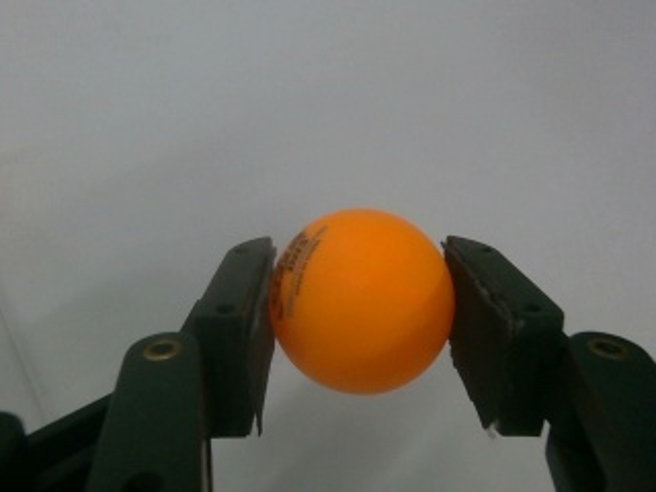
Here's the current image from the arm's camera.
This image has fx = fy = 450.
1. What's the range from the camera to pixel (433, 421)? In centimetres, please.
16.5 cm
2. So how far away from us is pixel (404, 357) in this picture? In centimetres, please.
7.7 cm
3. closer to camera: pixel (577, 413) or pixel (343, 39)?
Pixel (577, 413)
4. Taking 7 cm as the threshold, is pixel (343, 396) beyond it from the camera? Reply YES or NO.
YES
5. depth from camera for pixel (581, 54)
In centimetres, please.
30.7 cm
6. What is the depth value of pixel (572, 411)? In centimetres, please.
6.4 cm
